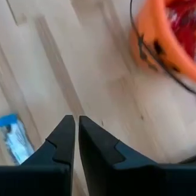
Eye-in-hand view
The light-blue-and-white bar at (14, 136) and the surface at (173, 112): which of them is farther from the lens? -> surface at (173, 112)
Roughly how much farther back than the surface at (180, 66) is the surface at (112, 56) (m)? Just the number. -> 0.122
How far apart, point to point, are the light-blue-and-white bar at (14, 136) and the surface at (112, 56) (m)? Just the number. -> 0.180
How much distance separates the camera from the surface at (27, 95) (m)? Just the number. -> 0.266
